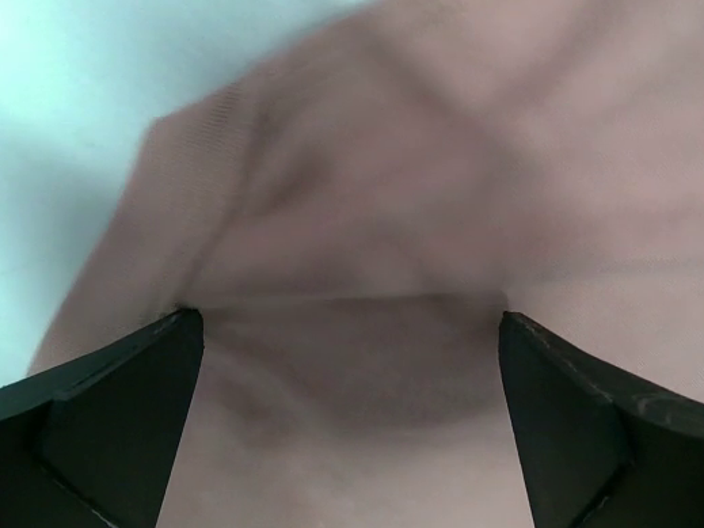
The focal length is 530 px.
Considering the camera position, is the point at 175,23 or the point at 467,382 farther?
the point at 467,382

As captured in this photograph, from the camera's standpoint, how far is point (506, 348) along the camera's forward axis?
0.140 m

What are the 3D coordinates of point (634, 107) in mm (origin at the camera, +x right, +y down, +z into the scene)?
(70, -38, 128)

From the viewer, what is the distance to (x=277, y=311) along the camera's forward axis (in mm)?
156

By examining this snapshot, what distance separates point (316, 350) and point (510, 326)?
0.189 ft

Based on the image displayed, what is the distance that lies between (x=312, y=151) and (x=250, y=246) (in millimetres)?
32

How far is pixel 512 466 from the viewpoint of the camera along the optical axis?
0.579 ft

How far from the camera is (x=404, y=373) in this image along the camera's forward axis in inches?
6.41

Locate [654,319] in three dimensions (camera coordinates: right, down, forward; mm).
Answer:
(88, 16, 152)

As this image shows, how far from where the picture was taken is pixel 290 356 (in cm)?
16.2

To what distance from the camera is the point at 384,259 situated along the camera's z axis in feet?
0.485

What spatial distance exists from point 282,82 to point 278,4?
0.017 m

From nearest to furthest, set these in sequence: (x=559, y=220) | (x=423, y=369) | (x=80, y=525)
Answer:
(x=80, y=525) → (x=559, y=220) → (x=423, y=369)

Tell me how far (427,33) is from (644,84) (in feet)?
0.178

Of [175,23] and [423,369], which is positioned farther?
[423,369]

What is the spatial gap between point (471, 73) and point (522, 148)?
0.023m

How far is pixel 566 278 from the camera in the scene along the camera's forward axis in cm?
14.8

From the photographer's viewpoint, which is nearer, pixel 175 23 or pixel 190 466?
pixel 175 23

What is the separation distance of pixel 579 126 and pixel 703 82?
3.0 cm

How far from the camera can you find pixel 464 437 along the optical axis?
0.565 ft

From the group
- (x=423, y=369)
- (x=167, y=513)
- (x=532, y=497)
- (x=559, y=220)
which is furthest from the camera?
(x=167, y=513)

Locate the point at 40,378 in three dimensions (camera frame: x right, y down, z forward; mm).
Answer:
(-56, 20, 96)

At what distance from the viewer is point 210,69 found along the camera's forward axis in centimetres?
13.0
